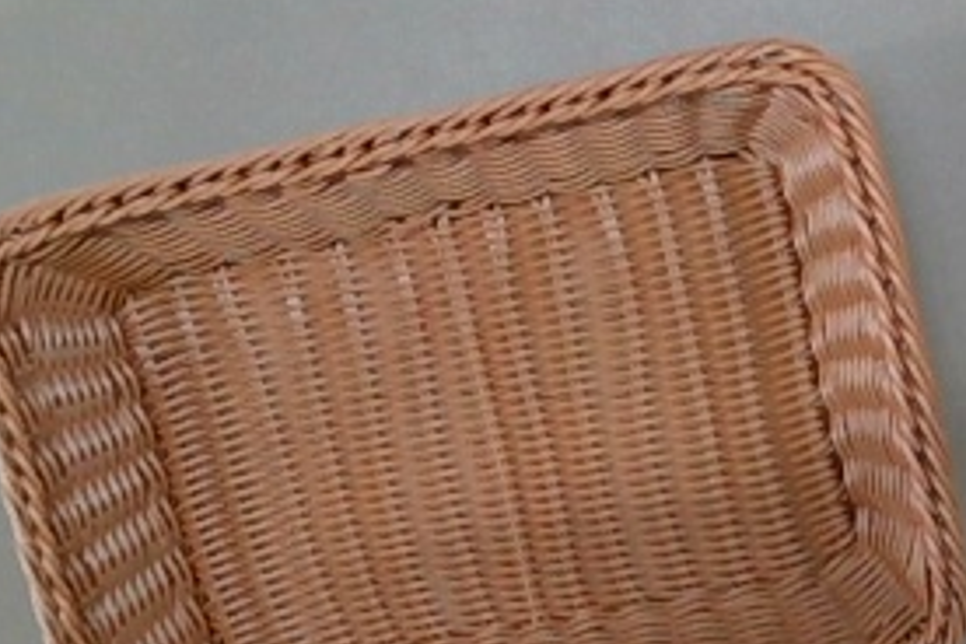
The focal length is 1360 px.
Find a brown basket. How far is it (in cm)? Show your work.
Pixel: (481, 435)
Endpoints: (23, 543), (921, 344)
Apparent size = √((921 - 23)² + (543 - 344)²) = 920 px
Physical size ≈ 33.9 cm
Distance = focal length · physical size / apparent size = 1360 · 33.9 / 920 = 50.1 cm
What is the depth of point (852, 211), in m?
0.487
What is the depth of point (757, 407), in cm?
54.5
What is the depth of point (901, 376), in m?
0.486
